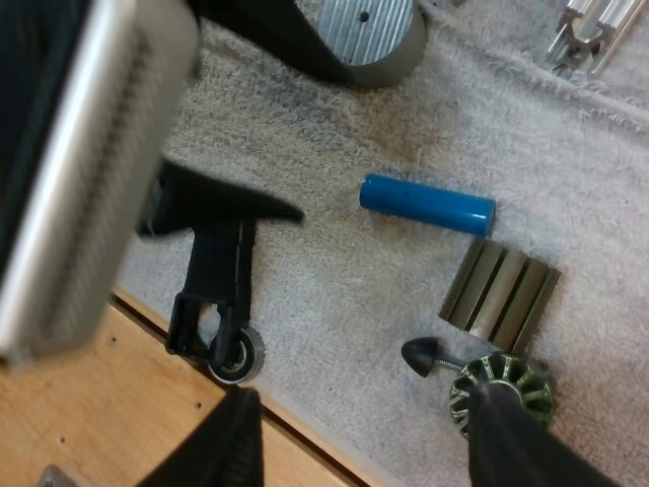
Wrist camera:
Which half of the photo could be discarded by mistake without losing the blue cylinder @ (460,212), left or right?
A) left
B) right
A
If each half of the frame held a separate inventory, which half's inventory, right or left, would be missing the blue cylinder @ (460,212)?
A) left
B) right
A
